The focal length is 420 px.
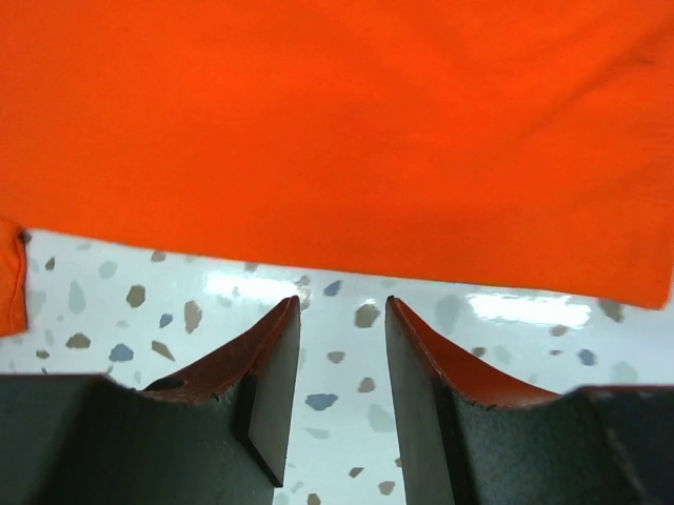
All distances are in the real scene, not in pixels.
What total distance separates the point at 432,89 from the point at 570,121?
0.067 meters

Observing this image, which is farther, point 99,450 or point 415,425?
point 415,425

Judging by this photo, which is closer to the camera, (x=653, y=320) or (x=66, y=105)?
(x=653, y=320)

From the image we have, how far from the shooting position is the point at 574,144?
0.645 ft

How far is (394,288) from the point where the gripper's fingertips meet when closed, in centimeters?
8.4

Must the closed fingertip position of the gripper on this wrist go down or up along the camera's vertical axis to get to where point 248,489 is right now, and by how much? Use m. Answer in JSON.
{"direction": "down", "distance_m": 0.024}

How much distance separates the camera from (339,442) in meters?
0.249

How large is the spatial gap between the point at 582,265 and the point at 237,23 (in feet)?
0.714

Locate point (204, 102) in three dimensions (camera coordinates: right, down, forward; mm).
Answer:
(-77, -86, 226)

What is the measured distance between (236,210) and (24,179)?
0.139m

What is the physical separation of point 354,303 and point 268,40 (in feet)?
0.485

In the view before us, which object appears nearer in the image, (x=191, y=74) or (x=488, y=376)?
(x=488, y=376)

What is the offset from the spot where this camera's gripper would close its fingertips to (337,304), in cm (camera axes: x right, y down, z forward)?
(-0.3, 0.8, 8.6)

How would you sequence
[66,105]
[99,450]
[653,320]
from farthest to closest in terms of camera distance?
[66,105] → [653,320] → [99,450]

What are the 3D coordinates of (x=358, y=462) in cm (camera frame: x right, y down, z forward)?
(0.8, 12.3, 24.9)

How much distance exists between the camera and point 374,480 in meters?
0.249

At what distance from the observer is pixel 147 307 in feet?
0.847

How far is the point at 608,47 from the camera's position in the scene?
0.610 ft

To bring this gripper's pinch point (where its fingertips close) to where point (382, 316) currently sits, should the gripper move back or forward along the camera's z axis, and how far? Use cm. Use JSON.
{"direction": "forward", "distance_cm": 8.3}

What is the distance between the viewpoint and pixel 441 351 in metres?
0.093

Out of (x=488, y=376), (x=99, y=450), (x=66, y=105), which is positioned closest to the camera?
(x=99, y=450)

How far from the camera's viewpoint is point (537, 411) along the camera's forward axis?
40mm

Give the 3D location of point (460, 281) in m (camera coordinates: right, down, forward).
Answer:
(0.061, 0.012, 0.220)

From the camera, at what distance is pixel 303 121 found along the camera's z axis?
21.8cm

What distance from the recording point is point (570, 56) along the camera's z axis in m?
0.189

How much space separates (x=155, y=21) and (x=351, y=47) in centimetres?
11.1

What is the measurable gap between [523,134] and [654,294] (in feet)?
0.333
